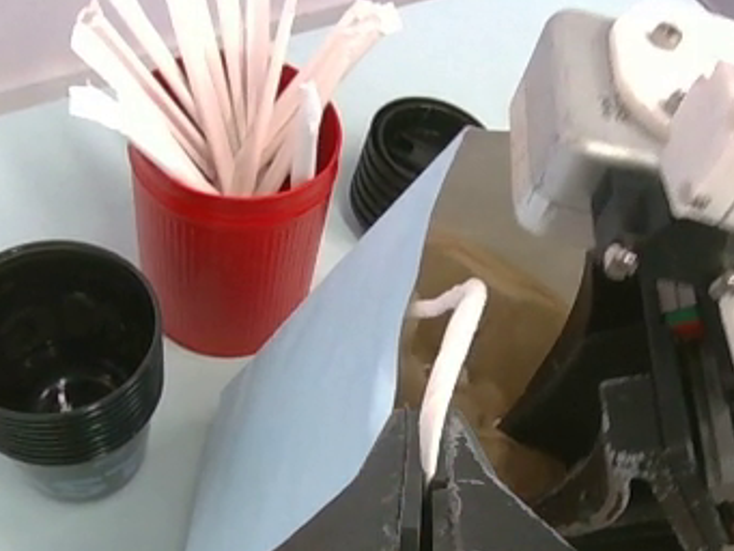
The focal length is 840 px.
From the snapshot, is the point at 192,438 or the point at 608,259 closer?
the point at 608,259

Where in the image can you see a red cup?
(235, 246)

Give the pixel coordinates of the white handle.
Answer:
(450, 343)

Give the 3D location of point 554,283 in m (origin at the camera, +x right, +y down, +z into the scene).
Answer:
(0.071, 0.003, 0.313)

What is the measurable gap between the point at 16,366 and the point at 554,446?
0.282m

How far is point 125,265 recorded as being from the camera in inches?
15.32

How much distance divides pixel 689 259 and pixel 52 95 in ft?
1.894

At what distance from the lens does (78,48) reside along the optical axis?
36.2cm

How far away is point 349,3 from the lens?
75.3 centimetres

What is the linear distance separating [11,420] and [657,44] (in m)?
0.295

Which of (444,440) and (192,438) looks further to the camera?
(192,438)

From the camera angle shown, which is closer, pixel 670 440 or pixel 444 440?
pixel 444 440

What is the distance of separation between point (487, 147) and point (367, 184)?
0.287 metres

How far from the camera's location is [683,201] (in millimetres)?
129

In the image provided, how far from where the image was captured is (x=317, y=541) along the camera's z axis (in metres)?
0.086

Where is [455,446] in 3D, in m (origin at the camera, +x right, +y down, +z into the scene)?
(0.013, 0.024, 0.118)

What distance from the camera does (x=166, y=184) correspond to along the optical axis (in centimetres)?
41.6

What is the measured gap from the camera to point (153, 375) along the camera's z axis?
384 mm

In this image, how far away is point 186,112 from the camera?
473mm
